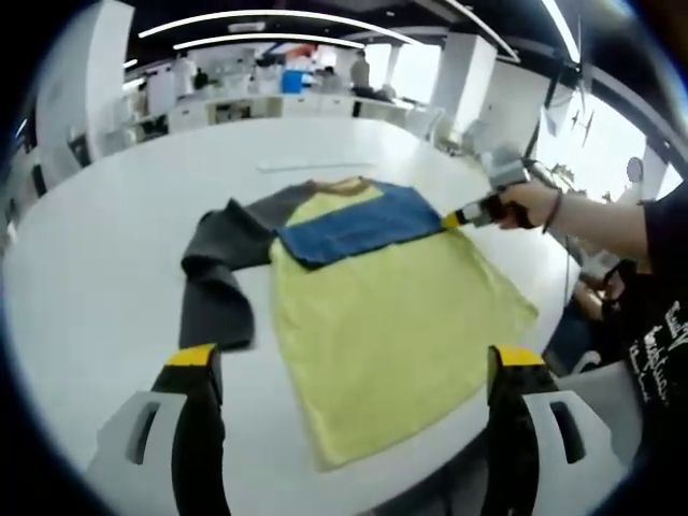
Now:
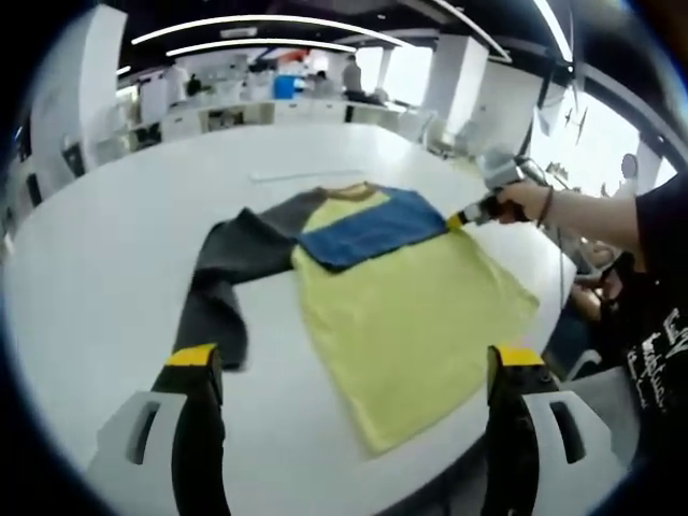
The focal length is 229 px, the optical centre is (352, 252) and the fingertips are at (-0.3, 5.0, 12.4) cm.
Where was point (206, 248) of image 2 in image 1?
[195, 239]
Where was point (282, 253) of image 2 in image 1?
[261, 246]
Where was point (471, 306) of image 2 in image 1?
[465, 310]
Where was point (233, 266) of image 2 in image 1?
[217, 256]
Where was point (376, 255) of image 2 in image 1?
[358, 253]
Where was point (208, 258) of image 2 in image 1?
[194, 248]
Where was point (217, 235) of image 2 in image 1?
[204, 226]
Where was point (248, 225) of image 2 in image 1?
[235, 216]
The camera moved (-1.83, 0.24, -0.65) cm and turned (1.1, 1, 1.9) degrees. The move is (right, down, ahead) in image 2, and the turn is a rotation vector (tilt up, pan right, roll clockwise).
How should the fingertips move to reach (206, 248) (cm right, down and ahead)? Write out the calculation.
Same point in image 1: (195, 239)
Lens distortion: too large to triangulate
Depth ≈ 26.9 cm
Right of the camera ≈ -20.1 cm
Down from the camera ≈ -0.5 cm
From the fingertips = (right, down, depth) - fingertips = (-20.1, -0.5, 26.9) - (-0.3, 5.0, 12.4) = (-19.8, -5.5, 14.5) cm
Between the fingers? no
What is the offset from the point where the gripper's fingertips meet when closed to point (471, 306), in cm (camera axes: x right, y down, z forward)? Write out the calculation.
Same point in image 1: (465, 310)
Lens distortion: too large to triangulate
Depth ≈ 28.4 cm
Right of the camera ≈ 16.7 cm
Down from the camera ≈ 7.6 cm
From the fingertips = (right, down, depth) - fingertips = (16.7, 7.6, 28.4) - (-0.3, 5.0, 12.4) = (17.0, 2.6, 16.0) cm
Between the fingers? no
